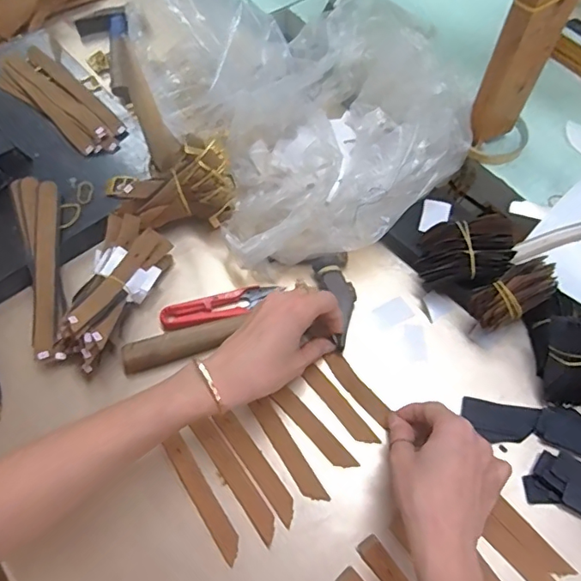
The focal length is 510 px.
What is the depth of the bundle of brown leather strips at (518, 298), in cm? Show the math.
Endpoints: (475, 322), (553, 265)
Real size ≈ 8.5 cm
Size in the image = √((553 − 475)² + (322 − 265)²) = 97 px
Depth = focal length × real size / size in the image = 510 × 8.5 / 97 = 44.7 cm
